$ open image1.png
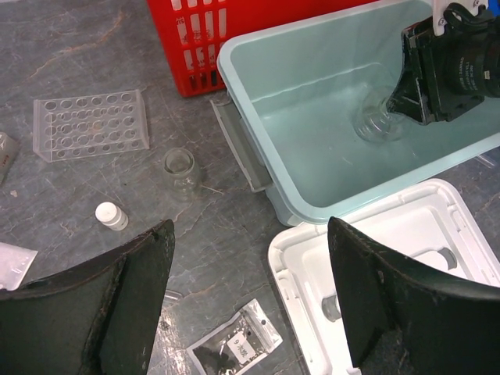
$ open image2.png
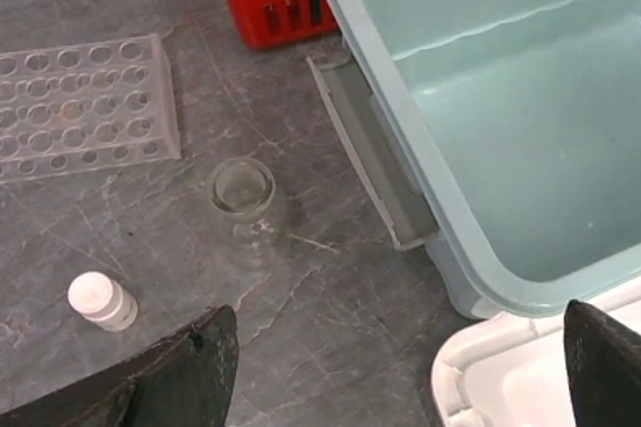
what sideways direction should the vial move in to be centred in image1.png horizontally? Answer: Right.
